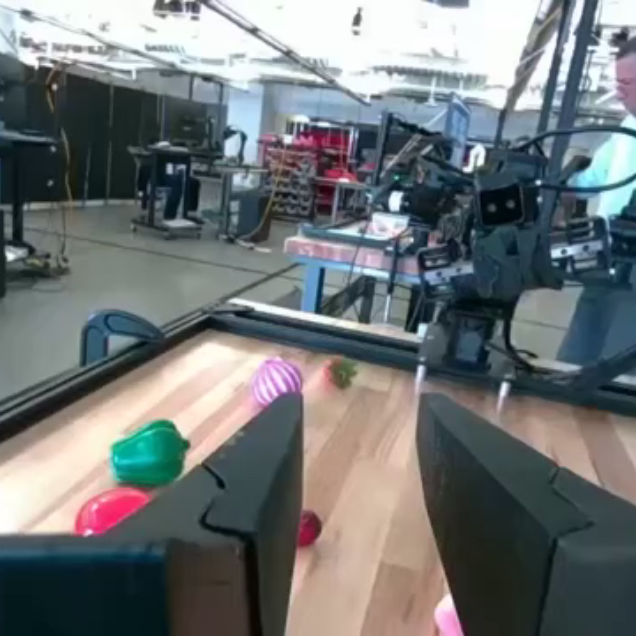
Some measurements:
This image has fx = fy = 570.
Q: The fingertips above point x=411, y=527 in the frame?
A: yes
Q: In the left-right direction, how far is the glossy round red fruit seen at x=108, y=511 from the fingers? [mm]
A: left: 139
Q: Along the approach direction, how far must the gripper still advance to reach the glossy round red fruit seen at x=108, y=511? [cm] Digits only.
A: 18.9
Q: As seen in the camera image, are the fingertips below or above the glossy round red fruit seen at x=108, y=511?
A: above
